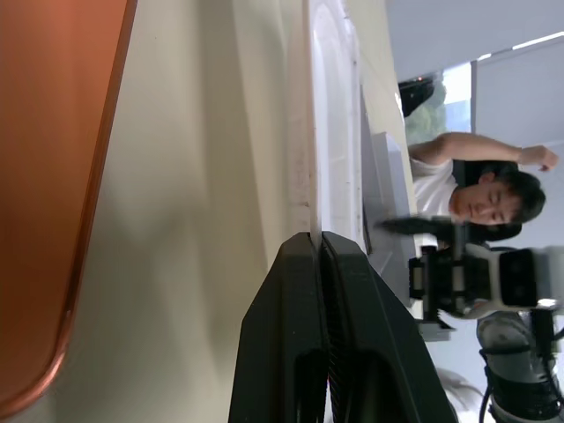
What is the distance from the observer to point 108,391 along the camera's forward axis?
93 mm

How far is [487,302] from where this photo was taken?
0.889 feet

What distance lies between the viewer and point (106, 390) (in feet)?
0.302

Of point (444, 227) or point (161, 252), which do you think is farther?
point (444, 227)

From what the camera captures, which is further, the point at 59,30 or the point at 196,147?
the point at 196,147

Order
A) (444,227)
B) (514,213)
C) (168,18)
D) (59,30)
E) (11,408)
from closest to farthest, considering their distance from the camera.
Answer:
(11,408), (59,30), (168,18), (444,227), (514,213)

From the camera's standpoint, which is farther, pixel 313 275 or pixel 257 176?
pixel 257 176

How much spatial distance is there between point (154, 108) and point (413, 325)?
0.111 m

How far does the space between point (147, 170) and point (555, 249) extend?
0.883 feet

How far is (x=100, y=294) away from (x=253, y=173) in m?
0.101

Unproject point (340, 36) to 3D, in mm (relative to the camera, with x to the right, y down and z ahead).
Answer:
(27, -82, 160)

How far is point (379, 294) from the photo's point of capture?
6.8cm

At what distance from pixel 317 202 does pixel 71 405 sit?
0.080m

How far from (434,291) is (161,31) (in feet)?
0.912

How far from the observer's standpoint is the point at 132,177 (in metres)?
0.112

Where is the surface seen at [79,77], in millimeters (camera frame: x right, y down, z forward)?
(-58, -39, 98)

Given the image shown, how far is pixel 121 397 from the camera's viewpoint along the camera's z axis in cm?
9.6

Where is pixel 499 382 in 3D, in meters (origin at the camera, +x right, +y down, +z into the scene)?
(0.228, 0.180, 0.361)

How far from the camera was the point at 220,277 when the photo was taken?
14.3 centimetres

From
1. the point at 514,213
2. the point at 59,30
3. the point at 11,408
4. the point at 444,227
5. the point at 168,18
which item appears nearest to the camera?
the point at 11,408

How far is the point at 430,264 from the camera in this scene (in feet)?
0.995

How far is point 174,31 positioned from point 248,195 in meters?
0.078

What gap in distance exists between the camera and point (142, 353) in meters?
0.105
